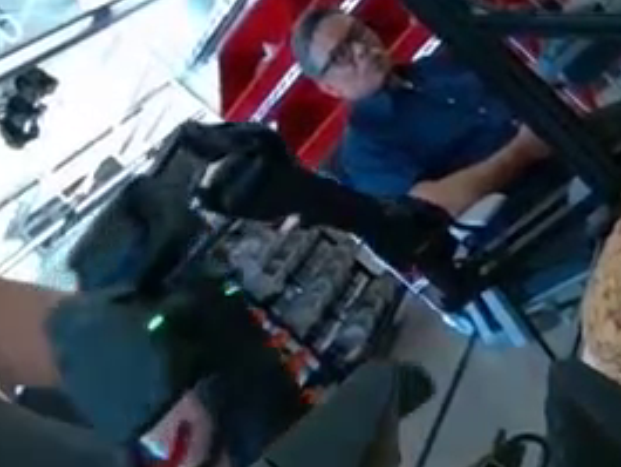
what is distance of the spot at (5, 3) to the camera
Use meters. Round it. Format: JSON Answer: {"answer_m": 4.0}
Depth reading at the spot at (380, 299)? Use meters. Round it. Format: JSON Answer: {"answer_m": 3.6}
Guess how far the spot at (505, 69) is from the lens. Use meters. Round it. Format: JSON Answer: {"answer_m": 0.7}
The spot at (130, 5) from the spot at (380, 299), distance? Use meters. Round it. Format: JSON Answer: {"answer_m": 1.9}
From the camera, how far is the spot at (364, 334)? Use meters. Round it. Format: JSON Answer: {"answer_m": 3.6}
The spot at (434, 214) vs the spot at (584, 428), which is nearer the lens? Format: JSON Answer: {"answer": "spot at (584, 428)"}
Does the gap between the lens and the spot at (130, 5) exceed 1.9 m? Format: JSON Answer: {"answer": true}
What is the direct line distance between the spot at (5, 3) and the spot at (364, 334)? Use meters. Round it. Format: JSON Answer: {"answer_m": 2.4}
